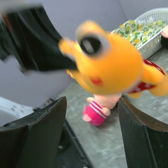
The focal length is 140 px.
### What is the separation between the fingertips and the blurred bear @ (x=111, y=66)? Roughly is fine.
Approx. 5 centimetres

